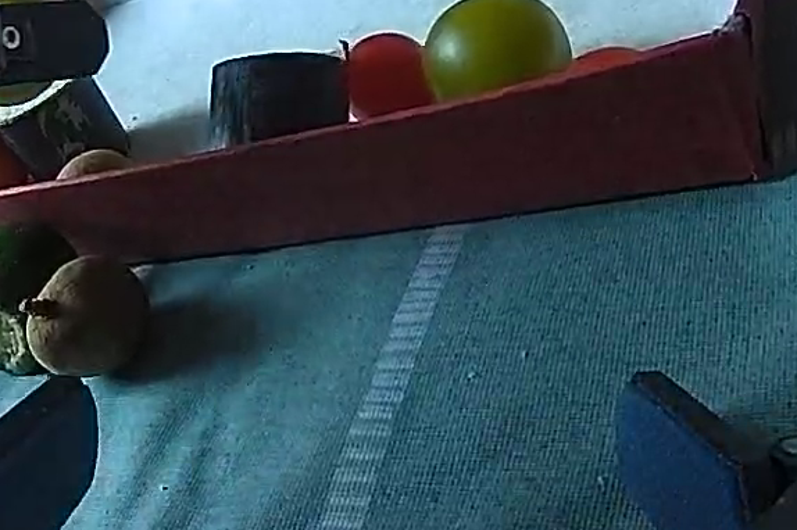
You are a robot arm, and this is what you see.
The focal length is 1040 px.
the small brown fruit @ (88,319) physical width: 3.1 cm
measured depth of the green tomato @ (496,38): 22.9 cm
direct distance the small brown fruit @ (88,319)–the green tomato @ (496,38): 11.1 cm
